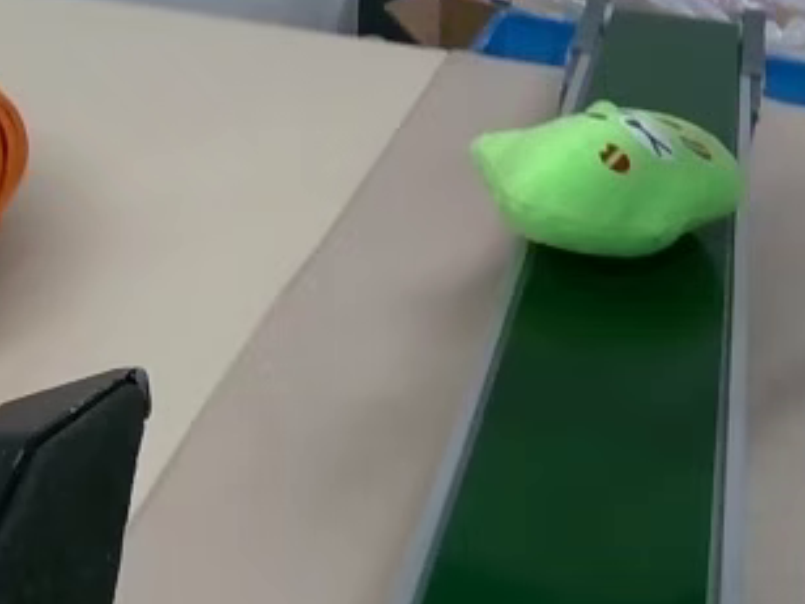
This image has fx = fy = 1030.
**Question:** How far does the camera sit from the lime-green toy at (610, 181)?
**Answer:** 37.4 cm

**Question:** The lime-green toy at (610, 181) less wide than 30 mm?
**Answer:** No

